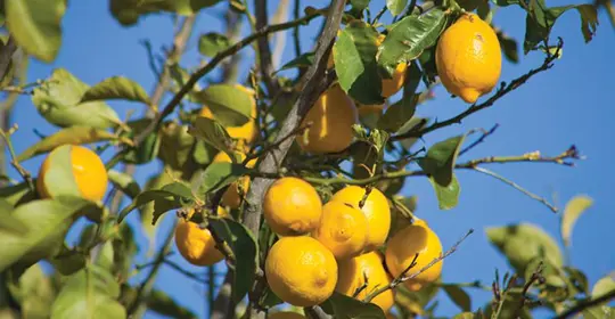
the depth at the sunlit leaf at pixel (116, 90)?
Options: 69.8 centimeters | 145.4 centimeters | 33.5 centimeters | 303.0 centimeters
145.4 centimeters
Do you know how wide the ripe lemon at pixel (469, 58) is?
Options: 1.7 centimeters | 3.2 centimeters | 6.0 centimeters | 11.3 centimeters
6.0 centimeters
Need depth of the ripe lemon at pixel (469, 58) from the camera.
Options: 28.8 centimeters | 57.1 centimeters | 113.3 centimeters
113.3 centimeters
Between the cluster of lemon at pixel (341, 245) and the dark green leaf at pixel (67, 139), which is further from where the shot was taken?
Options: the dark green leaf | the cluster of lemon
the dark green leaf
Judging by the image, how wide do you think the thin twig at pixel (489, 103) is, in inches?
0.2 inches
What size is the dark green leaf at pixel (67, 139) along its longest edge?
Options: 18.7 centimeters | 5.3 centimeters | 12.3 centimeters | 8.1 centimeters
12.3 centimeters
